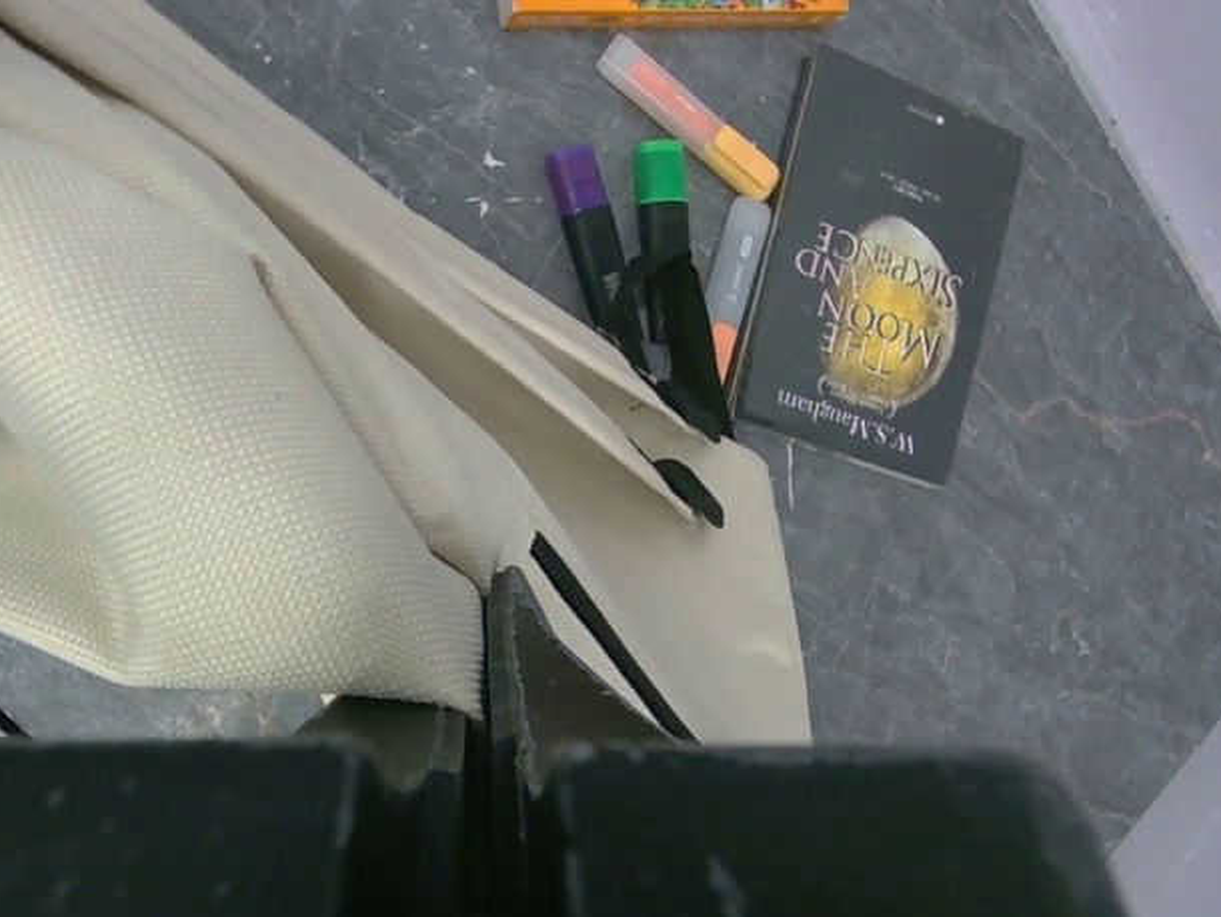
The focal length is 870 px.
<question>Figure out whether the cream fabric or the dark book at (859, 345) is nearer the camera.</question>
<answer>the cream fabric</answer>
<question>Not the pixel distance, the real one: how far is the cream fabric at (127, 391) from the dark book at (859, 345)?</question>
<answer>roughly 47.3 centimetres</answer>
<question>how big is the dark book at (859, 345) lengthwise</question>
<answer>roughly 21.5 centimetres</answer>
